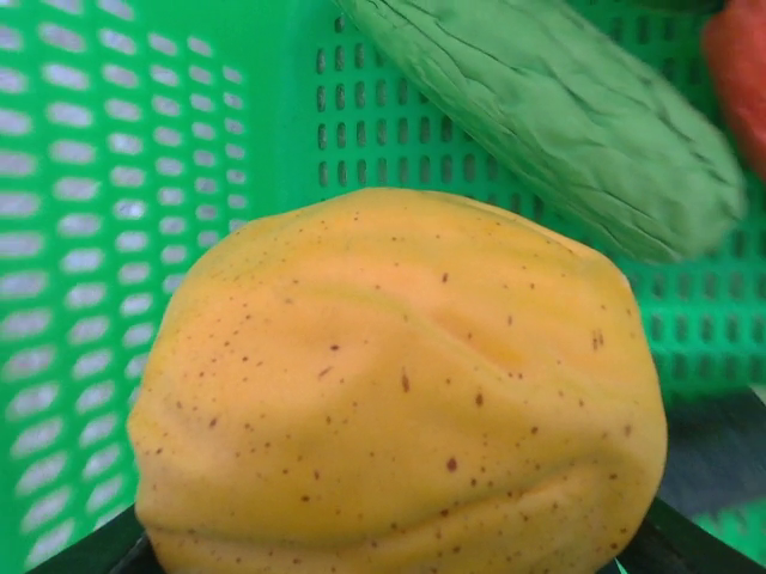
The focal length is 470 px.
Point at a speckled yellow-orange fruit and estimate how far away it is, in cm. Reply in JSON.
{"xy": [395, 396], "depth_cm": 5.5}
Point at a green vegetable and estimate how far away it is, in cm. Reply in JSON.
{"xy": [563, 120], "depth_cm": 9.9}
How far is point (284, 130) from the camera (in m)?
0.143
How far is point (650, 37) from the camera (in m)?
0.121
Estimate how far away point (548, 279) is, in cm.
6.4
